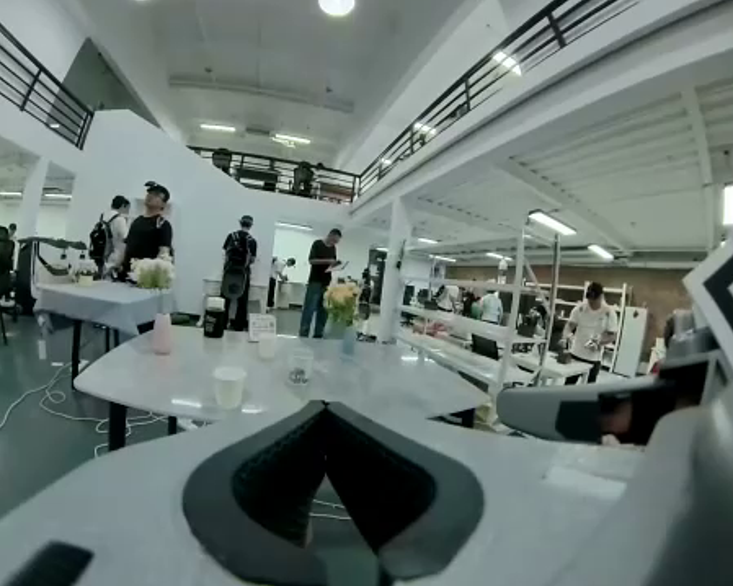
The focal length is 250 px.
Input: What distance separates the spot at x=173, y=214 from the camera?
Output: ~2.95 meters
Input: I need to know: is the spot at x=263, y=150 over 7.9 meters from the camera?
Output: nope
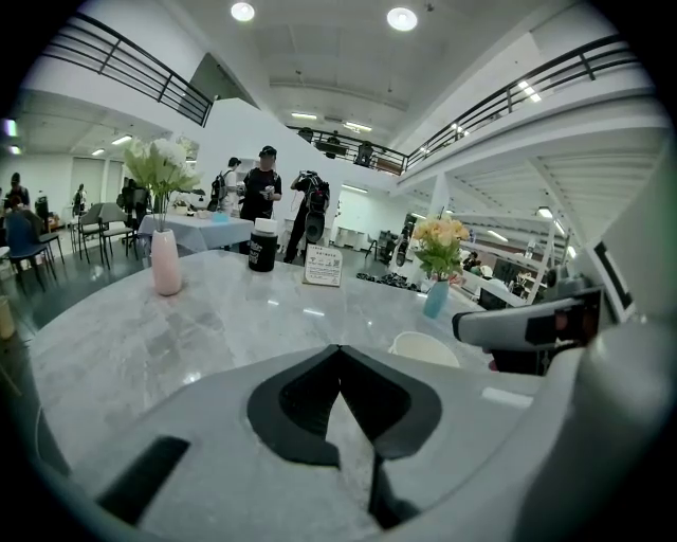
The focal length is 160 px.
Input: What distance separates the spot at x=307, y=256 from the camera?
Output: ~0.47 meters
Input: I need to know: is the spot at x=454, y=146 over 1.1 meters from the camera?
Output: yep
